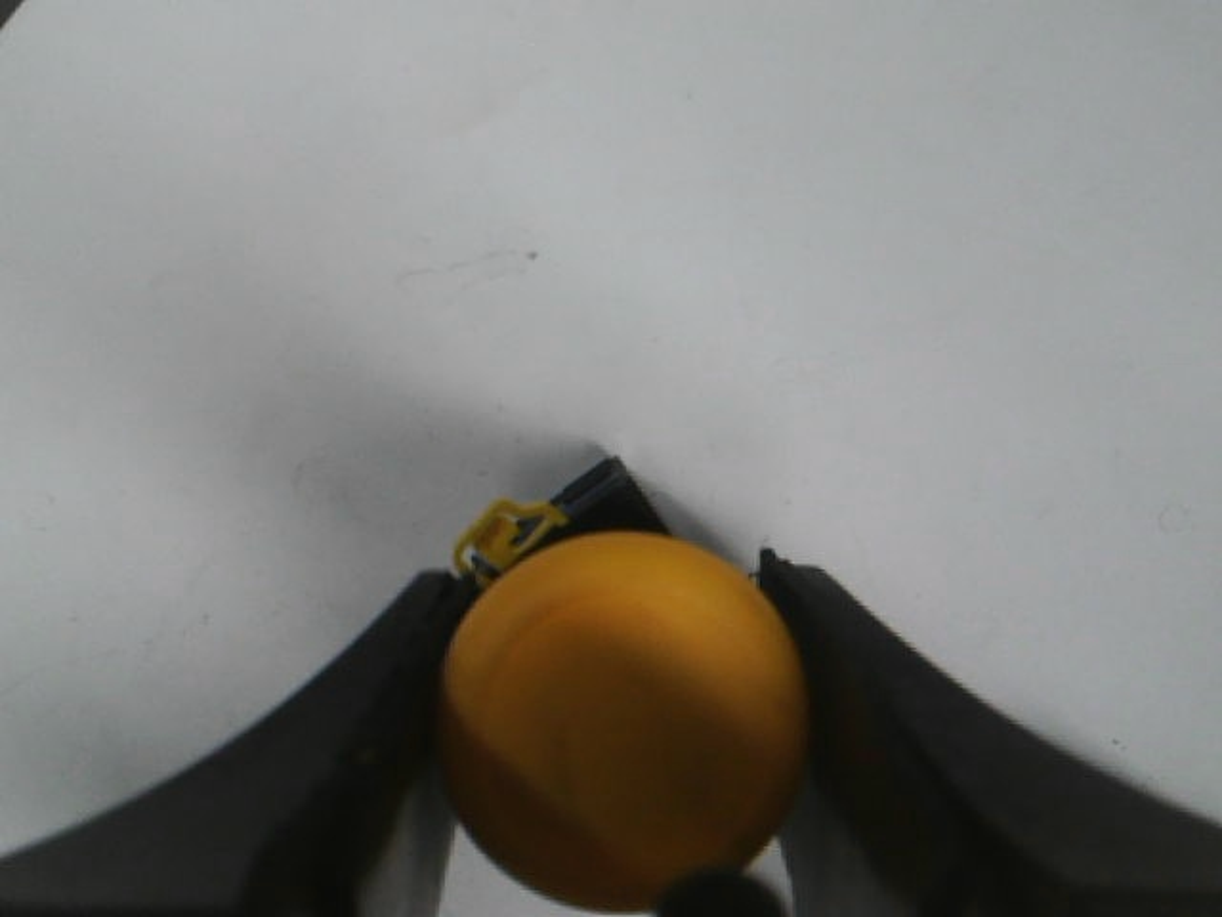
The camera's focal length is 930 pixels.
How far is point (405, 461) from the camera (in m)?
0.165
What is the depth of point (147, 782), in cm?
15.8
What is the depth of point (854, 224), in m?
0.177
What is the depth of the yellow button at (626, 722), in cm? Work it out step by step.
Actual size ≈ 3.8 cm
Edge pixels: (440, 722), (806, 722)
Size in pixels = 806 - 440 = 366 px
Depth = focal length * actual size / size in pixels = 930 * 3.8 / 366 = 9.7 cm
